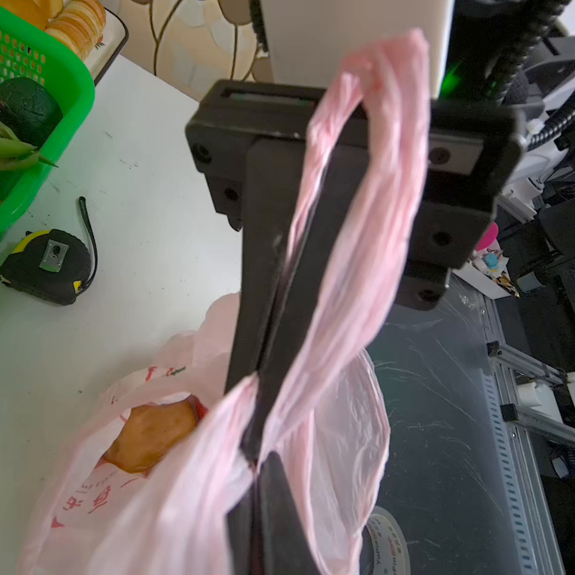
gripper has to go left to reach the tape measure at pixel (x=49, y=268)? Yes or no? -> Yes
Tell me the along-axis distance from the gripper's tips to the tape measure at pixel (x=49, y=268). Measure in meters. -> 0.238 m
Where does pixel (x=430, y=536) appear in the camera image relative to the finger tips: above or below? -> Below
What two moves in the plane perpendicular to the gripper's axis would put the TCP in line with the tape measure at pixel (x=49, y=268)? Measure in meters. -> 0.207 m to the left and 0.042 m down
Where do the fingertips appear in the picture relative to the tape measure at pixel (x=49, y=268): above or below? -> Below
